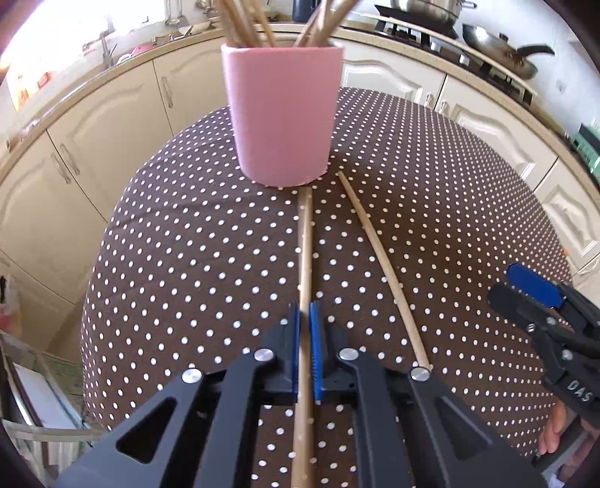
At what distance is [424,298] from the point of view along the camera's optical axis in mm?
138

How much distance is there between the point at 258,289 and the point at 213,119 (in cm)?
23.2

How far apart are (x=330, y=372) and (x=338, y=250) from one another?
0.09m

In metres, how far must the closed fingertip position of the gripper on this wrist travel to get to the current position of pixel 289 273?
0.03

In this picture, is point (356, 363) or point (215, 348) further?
point (215, 348)

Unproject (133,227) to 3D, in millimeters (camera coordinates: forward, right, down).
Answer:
(157, -142, -20)

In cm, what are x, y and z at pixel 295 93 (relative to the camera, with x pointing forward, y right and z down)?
(11.3, -0.4, -9.2)

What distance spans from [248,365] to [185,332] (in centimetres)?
7.2

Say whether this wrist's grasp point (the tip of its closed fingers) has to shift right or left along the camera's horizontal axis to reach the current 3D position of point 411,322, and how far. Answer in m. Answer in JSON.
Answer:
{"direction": "right", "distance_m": 0.067}

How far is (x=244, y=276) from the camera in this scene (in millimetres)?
142

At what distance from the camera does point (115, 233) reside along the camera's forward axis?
0.15m

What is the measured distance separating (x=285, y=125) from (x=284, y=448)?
191 millimetres

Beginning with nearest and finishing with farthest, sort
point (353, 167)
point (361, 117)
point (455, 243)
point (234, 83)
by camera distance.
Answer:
point (234, 83)
point (455, 243)
point (353, 167)
point (361, 117)

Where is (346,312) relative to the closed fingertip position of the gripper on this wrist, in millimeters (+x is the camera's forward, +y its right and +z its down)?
(2, 27, 2)

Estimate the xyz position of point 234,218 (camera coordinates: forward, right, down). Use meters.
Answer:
(0.164, -0.049, -0.024)

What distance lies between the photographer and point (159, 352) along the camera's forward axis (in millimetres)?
113

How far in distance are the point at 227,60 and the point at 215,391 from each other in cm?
16.8

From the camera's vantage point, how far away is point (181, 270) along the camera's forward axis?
5.55 inches

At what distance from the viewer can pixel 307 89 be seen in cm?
11.2

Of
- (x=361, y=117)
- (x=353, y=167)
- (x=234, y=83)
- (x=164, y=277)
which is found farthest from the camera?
(x=361, y=117)

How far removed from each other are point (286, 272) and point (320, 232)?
39mm

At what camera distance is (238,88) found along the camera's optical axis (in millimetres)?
113

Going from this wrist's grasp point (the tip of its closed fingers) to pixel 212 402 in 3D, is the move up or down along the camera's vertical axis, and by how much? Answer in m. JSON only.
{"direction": "down", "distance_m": 0.017}

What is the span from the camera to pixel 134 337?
4.51 inches

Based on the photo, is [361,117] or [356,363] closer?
[356,363]

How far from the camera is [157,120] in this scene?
0.64 meters
